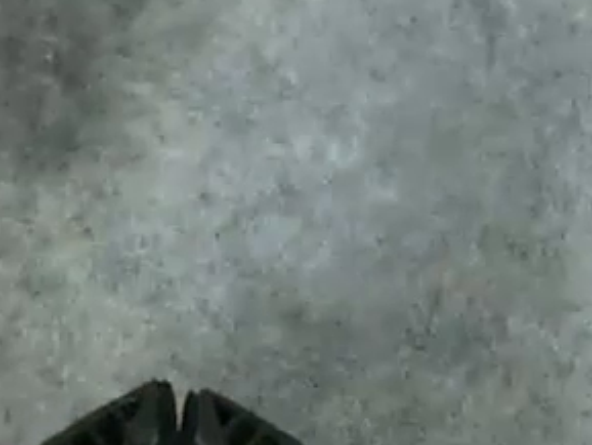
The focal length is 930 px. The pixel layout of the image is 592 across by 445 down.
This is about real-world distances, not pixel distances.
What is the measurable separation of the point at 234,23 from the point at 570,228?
3.89 inches

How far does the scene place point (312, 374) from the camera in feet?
0.676

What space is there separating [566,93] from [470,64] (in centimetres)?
2.8

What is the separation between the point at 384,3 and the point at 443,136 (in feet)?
0.108

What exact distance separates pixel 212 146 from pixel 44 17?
0.137 ft

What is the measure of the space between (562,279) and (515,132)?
0.127 feet

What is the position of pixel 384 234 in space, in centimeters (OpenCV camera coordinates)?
(2.0, 0.3, 21.1)

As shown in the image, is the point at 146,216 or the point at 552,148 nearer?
the point at 146,216

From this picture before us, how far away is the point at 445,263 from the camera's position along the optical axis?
21.9 cm

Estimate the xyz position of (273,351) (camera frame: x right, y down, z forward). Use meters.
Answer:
(-0.005, 0.028, 0.201)

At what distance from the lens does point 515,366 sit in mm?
229

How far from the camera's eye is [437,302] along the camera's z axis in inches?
8.60

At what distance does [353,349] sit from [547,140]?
0.070m

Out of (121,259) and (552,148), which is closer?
(121,259)

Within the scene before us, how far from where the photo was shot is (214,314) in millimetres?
195

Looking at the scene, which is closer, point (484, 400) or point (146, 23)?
point (146, 23)

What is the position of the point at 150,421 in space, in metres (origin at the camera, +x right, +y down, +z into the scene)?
(-0.019, 0.027, 0.122)

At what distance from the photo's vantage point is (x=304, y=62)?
0.656 ft

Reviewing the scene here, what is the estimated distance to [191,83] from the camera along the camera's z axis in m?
0.190

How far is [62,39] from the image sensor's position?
0.178 m

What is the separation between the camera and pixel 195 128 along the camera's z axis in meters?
0.190
